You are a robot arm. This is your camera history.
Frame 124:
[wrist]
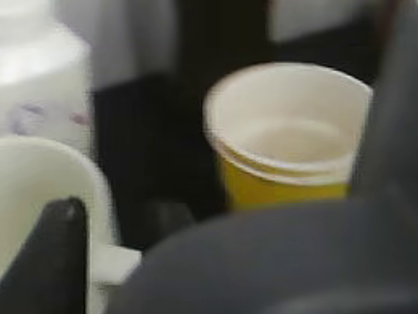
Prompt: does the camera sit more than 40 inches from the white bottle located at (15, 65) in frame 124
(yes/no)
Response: no

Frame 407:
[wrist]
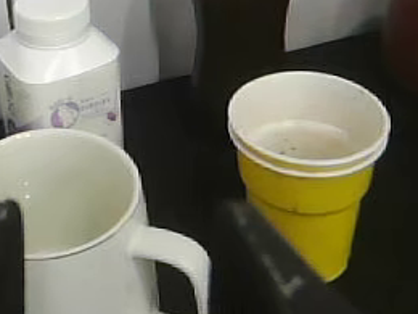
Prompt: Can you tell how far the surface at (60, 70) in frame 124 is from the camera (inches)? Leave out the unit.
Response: 17

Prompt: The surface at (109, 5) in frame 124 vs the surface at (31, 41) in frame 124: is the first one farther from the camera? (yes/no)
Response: yes

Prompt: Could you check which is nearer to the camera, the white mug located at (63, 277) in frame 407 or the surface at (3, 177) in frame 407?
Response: white mug located at (63, 277) in frame 407

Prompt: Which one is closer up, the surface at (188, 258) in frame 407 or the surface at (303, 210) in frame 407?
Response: surface at (188, 258) in frame 407

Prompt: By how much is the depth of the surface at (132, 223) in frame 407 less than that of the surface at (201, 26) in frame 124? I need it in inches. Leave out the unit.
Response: 7

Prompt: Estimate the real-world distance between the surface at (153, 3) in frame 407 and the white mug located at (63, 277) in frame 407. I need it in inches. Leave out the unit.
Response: 10

